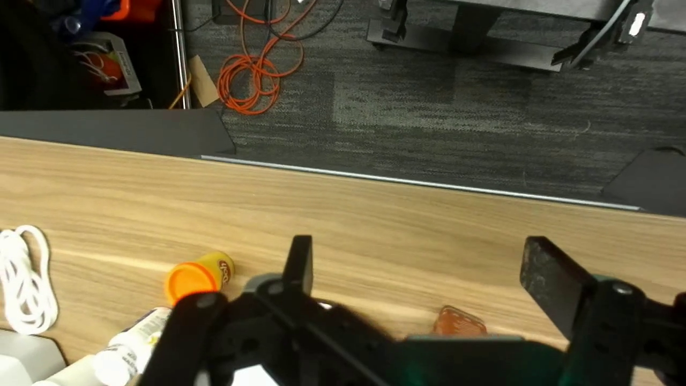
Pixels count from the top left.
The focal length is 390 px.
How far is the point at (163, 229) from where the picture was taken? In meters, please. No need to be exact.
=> Maybe 0.43 meters.
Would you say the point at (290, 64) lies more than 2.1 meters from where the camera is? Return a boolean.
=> false
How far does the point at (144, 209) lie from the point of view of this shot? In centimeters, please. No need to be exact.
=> Roughly 43 centimeters.
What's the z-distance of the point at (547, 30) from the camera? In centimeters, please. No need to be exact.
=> It's 121 centimeters away.
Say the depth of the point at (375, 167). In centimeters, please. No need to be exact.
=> The camera is 142 centimeters from the point at (375, 167).
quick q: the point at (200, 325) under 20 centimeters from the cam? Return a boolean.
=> true
